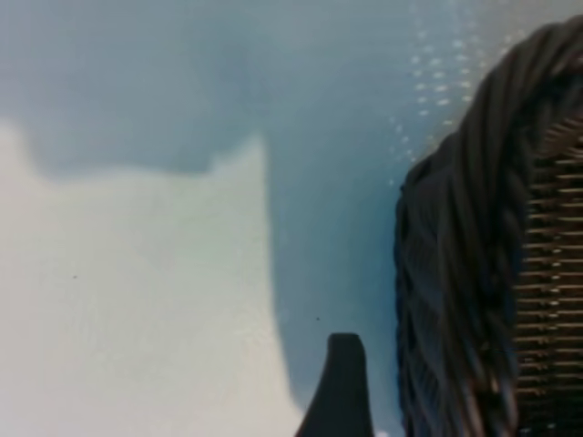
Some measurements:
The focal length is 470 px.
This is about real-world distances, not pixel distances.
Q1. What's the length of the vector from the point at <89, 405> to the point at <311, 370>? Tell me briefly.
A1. About 86 millimeters, straight-line.

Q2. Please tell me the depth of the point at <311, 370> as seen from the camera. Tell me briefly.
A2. That's 198 millimeters.

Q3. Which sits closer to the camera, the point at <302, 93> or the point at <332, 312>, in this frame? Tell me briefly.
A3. Looks like the point at <302, 93>.

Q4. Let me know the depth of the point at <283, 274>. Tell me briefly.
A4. The point at <283, 274> sits about 184 millimeters away.

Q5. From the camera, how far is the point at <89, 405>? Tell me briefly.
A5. That's 177 millimeters.

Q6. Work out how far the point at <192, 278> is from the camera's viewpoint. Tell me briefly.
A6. The depth is 175 millimeters.

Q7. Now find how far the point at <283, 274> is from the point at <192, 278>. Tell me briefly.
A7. That's roughly 35 millimeters.

